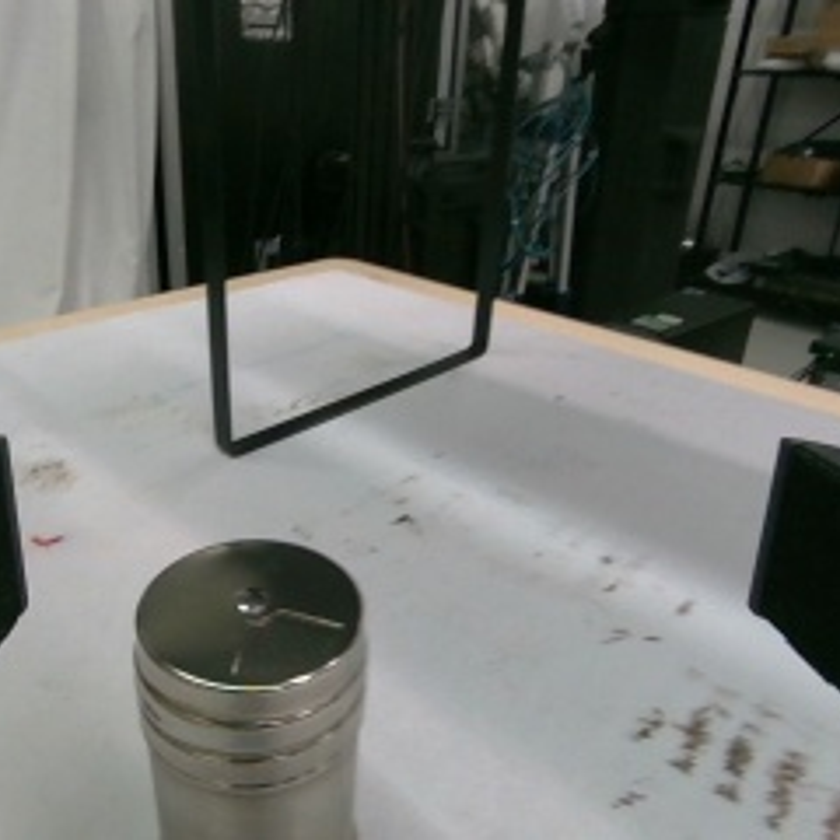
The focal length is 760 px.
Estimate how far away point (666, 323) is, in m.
1.581
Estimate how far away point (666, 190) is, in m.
2.284
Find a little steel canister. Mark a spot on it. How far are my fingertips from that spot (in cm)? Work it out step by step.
Where the fingertips would meet: at (374, 462), depth ≈ 11.2 cm
Little steel canister: at (250, 638), depth ≈ 12.5 cm
Ahead = object depth − fingertip depth = 12.5 − 11.2 = 1.3 cm
Right of the fingertips ≈ -1.9 cm
Down from the fingertips ≈ 3.0 cm
Straight-line distance = √(ahead² + right² + down²) = √(1.3² + (-1.9)² + 3.0²) = 3.8 cm
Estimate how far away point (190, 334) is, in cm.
50.0
